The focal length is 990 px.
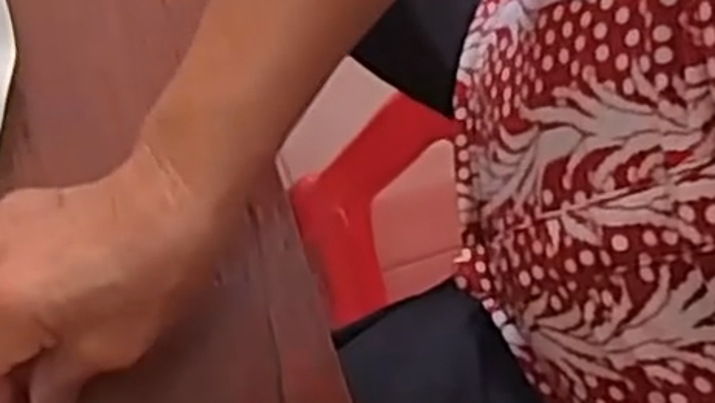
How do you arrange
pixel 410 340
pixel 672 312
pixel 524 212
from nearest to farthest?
pixel 672 312
pixel 524 212
pixel 410 340

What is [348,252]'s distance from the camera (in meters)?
0.863

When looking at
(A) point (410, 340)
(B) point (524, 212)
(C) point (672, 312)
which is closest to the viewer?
(C) point (672, 312)

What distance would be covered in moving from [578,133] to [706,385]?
8.5cm

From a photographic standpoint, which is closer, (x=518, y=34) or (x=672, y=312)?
(x=672, y=312)

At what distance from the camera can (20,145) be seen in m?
0.417

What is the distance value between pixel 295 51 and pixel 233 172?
0.149 feet

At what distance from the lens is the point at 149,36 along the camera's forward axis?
0.447 m

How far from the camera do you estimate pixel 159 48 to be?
0.447 m

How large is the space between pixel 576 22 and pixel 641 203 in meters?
0.064

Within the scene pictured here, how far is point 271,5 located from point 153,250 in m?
0.091

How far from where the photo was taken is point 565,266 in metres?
0.343

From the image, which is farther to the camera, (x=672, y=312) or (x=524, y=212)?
(x=524, y=212)

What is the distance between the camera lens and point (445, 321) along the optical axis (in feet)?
1.506

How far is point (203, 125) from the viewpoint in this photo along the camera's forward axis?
33.4 centimetres

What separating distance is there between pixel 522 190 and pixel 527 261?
0.083 feet

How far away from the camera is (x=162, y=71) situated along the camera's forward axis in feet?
1.465

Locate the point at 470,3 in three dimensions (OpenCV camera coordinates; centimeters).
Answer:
(4.9, -8.9, 46.8)

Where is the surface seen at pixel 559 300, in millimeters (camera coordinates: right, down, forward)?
(67, 34, 354)

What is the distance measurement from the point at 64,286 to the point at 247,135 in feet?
0.265

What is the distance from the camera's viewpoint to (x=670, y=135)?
0.298 meters

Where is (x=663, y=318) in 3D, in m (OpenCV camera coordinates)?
(0.089, 0.035, 0.317)

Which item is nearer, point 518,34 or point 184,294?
point 184,294
